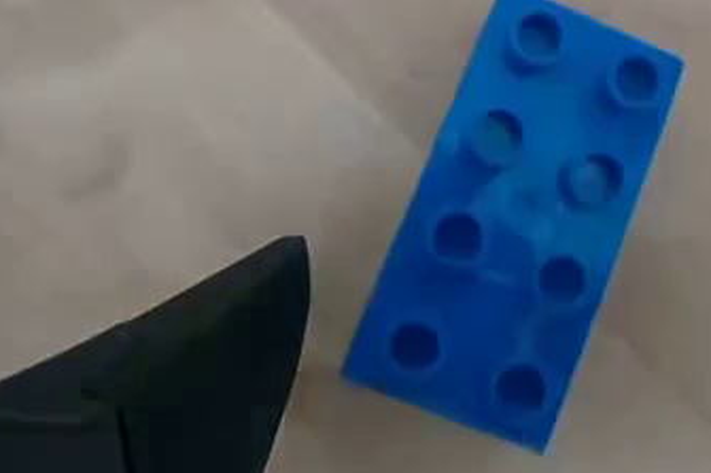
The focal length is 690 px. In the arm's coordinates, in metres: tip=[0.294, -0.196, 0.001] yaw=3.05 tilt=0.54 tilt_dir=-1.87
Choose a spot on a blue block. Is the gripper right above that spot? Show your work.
Blue block: pixel (516, 219)
Spot straight below the gripper: (525, 263)
Error right in the image ≈ -0.004 m
Error up in the image ≈ 0.006 m
Image right, in the arm's axes = (cos(yaw), sin(yaw)) = (cos(3.05), sin(3.05)) = (-0.996, 0.091)
Image up, in the arm's axes = (-sin(yaw), cos(yaw)) = (-0.091, -0.996)
Move = error right · image right + error up · image up = -0.004 · (-0.996, 0.091) + 0.006 · (-0.091, -0.996) = (0.003, -0.006) m
New position = tip + move = (0.294, -0.196) + (0.003, -0.006) = (0.297, -0.202) m
Length of the move = √(0.003² + (-0.006)²) = 0.007 m
Lined up (within 0.02 m)? 0.007 < 0.02, so yes
